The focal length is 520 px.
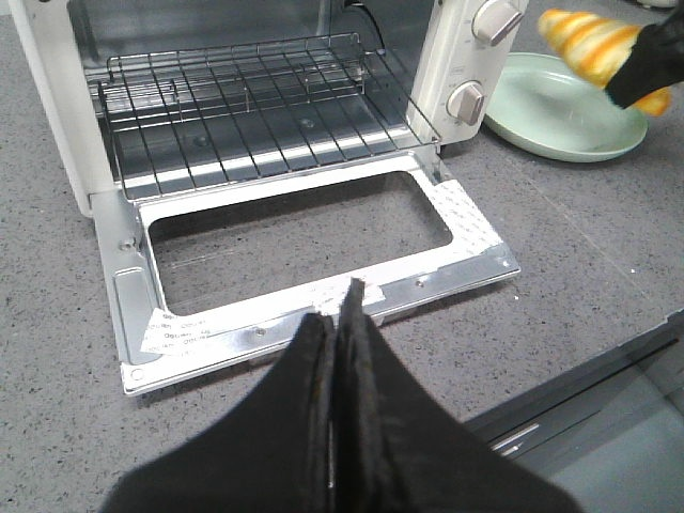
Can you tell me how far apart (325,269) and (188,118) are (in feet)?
0.65

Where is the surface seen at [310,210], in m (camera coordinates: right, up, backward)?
(-0.029, 0.020, -0.461)

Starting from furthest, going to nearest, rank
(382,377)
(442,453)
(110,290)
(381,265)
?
(381,265) > (110,290) > (382,377) > (442,453)

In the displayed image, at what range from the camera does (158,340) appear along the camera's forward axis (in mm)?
319

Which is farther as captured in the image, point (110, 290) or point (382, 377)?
point (110, 290)

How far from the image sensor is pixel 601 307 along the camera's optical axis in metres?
0.43

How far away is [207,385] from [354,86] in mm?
342

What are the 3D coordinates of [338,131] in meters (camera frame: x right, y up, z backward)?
(-0.004, 0.093, -0.481)

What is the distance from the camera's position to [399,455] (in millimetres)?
65

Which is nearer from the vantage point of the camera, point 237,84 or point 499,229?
point 499,229

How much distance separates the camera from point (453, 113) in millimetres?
471

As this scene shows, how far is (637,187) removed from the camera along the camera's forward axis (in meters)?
0.54

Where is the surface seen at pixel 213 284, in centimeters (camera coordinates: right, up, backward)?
(-9.8, -3.9, -39.7)

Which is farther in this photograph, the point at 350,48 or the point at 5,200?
the point at 350,48

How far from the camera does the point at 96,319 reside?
36.6 centimetres

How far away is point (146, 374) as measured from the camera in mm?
307

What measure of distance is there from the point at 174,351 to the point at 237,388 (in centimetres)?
5.3

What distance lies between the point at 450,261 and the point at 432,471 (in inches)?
13.41

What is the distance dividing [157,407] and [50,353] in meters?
0.08

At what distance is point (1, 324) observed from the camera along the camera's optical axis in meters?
0.36

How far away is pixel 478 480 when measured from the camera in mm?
60

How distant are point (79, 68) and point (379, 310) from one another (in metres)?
0.24

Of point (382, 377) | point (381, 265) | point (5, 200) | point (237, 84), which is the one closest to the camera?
point (382, 377)
